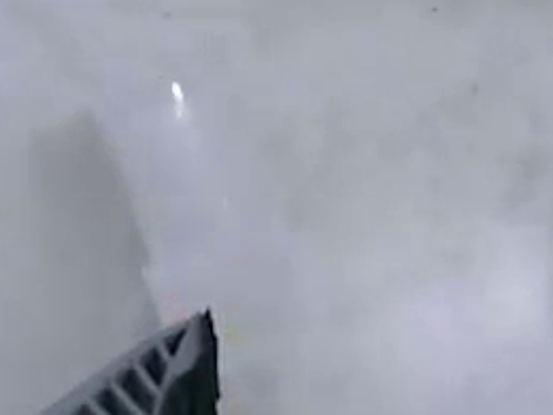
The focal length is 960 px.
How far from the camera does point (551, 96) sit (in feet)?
0.582

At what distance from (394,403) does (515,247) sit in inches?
1.42

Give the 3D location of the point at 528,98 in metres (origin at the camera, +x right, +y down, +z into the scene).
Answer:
(0.046, -0.020, 0.176)

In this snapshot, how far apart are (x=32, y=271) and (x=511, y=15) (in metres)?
0.096

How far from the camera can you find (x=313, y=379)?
16.8cm

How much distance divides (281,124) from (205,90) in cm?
1.4

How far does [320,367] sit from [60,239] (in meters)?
0.050

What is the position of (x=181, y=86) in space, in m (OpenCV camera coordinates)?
(-0.016, -0.020, 0.157)

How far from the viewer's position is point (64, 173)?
0.153 m

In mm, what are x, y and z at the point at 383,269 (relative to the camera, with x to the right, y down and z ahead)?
(19, 11, 170)

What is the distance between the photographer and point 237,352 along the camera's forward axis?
163 millimetres

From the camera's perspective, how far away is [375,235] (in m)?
0.169

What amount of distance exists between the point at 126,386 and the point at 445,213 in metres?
0.080

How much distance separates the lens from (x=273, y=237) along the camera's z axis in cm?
16.4

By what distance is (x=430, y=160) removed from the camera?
0.171m

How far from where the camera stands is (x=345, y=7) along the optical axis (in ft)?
0.540

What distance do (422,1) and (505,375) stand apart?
0.230ft

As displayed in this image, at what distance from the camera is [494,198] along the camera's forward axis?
17.5 cm
